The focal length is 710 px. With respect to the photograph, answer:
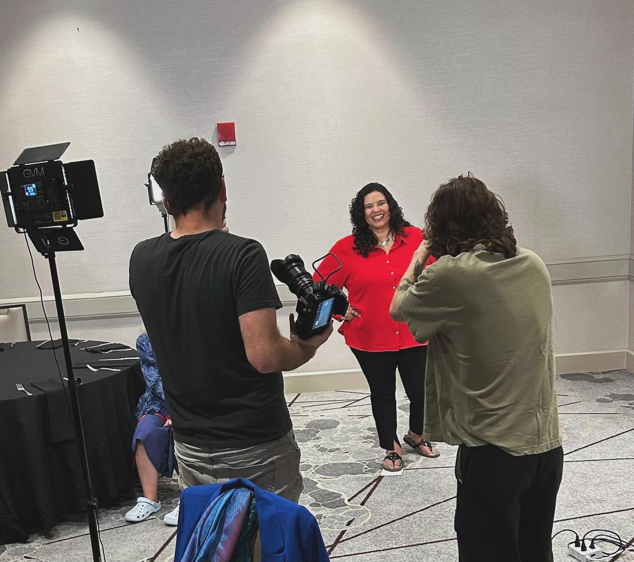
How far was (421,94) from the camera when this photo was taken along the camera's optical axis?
5016mm

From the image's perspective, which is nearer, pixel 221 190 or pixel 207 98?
pixel 221 190

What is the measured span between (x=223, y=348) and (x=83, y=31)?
3950 mm

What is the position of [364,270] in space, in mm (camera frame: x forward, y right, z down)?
(3717, 250, -56)

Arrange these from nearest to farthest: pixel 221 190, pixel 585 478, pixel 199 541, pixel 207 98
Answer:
1. pixel 199 541
2. pixel 221 190
3. pixel 585 478
4. pixel 207 98

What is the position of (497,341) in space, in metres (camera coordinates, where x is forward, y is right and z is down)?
(1.86, 0.47, 0.16)

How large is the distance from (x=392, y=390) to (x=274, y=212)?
74.5 inches

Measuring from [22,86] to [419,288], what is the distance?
4.05m

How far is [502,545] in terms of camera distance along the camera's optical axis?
1.93 m

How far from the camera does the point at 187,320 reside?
1.77 m

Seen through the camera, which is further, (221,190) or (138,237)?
(138,237)

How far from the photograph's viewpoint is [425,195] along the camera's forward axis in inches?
202

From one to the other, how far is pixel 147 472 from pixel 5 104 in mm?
2984

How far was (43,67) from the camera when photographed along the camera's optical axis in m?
4.94

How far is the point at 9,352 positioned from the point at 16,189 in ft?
6.03

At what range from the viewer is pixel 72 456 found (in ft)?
10.9

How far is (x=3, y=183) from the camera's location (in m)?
2.68

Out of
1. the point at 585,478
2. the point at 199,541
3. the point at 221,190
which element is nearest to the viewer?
the point at 199,541

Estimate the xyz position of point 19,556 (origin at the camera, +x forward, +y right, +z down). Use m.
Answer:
(3.11, -1.30, 1.21)

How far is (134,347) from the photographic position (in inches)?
211

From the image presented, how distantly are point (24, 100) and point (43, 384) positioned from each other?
2473 mm

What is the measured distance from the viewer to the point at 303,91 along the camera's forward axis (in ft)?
16.4
